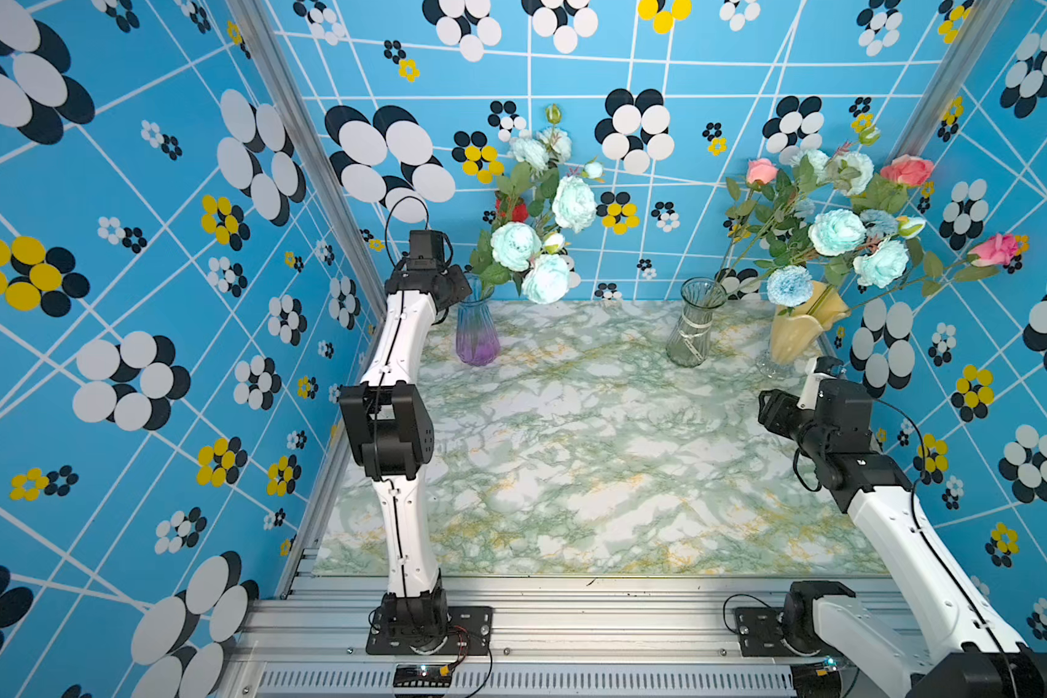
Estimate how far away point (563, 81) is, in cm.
83.6
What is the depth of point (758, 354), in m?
1.133
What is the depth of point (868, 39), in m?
0.784
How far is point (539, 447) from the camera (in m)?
0.972
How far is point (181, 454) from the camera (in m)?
0.637
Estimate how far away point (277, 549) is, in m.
0.843
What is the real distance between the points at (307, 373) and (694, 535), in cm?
83.5
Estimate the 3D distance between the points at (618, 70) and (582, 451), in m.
0.743
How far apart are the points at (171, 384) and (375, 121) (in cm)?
58.9
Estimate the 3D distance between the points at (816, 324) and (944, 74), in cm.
48.1
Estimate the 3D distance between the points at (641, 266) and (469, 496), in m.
0.690
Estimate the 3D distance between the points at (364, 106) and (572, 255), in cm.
53.8
